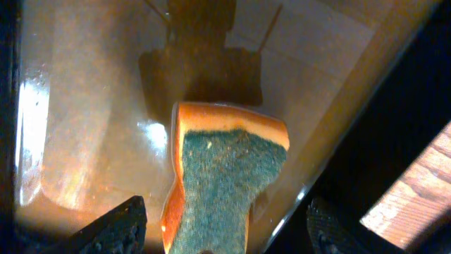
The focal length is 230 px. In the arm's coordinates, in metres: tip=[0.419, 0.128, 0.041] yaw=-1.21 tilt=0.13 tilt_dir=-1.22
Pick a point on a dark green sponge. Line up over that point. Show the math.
Dark green sponge: at (234, 161)
Going straight down, the gripper lands at: (221, 184)
Gap right in the picture ~ 0.006 m
Gap up in the picture ~ 0.013 m
Picture right, in the arm's axes = (cos(yaw), sin(yaw)) = (cos(-1.21), sin(-1.21)) = (0.353, -0.936)
Picture up, in the arm's axes = (-sin(yaw), cos(yaw)) = (0.936, 0.353)
Move = gap right * picture right + gap up * picture up = 0.006 * (0.353, -0.936) + 0.013 * (0.936, 0.353) = (0.014, -0.001) m
New position = tip + move = (0.419, 0.128) + (0.014, -0.001) = (0.433, 0.127) m
Distance to move = sqrt(0.014**2 + (-0.001)**2) = 0.014 m
Lined up before moving (within 0.02 m)? 0.014 < 0.02, so yes
